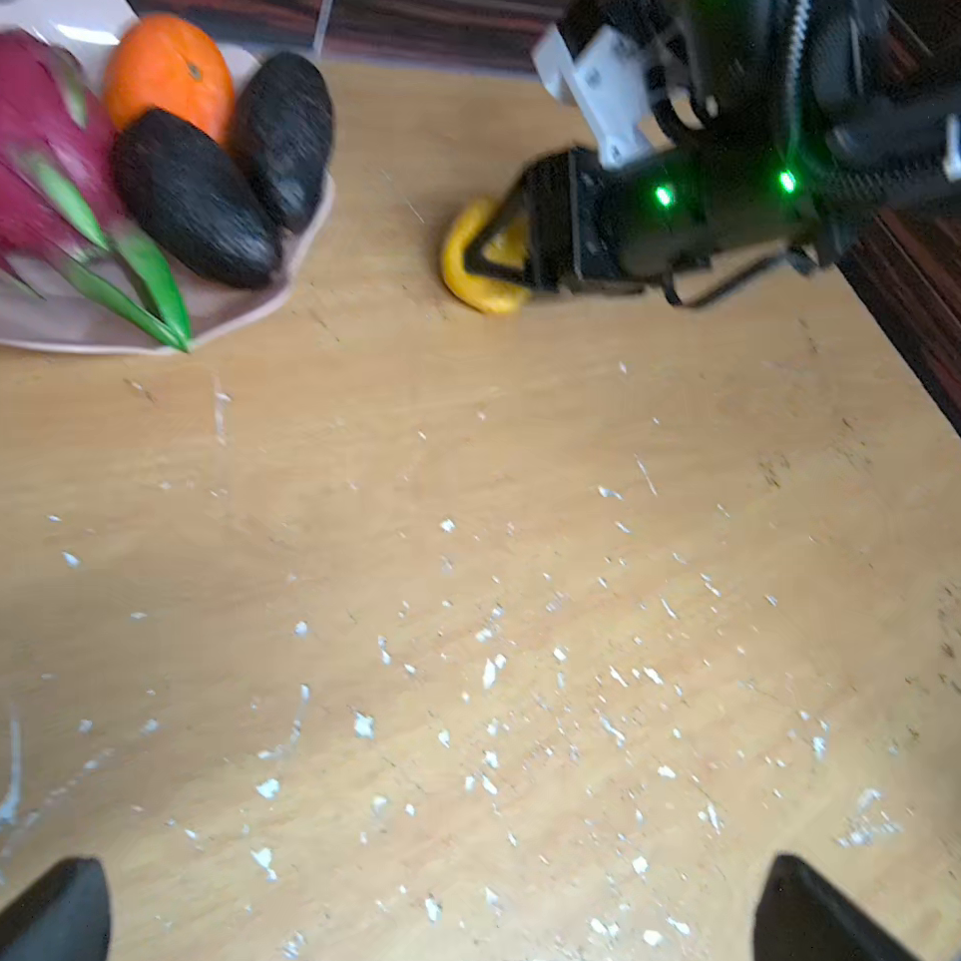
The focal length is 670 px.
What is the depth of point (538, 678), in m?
0.36
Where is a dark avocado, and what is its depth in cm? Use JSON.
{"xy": [185, 191], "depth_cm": 29.4}
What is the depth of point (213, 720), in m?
0.29
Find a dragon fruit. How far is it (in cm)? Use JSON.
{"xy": [11, 133], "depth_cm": 28.0}
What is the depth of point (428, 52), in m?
0.59
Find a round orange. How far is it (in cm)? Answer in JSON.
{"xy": [165, 70], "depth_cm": 32.1}
